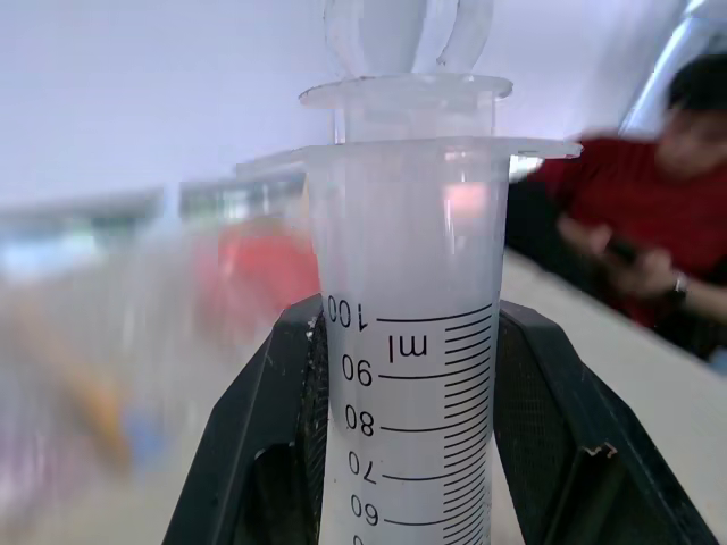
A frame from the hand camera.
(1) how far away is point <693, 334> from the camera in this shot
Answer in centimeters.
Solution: I'd say 89.2 cm.
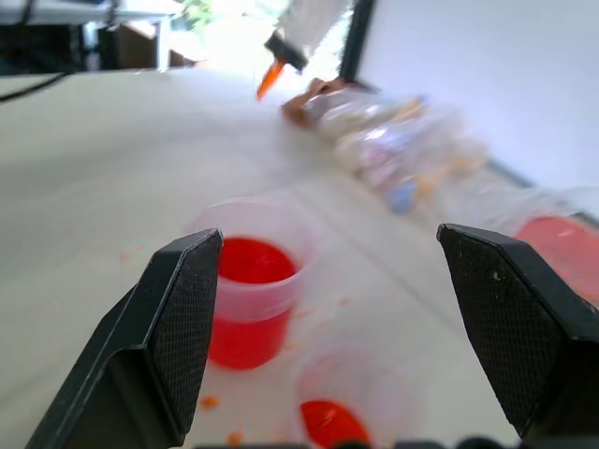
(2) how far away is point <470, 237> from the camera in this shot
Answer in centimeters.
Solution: I'd say 8.6 cm.
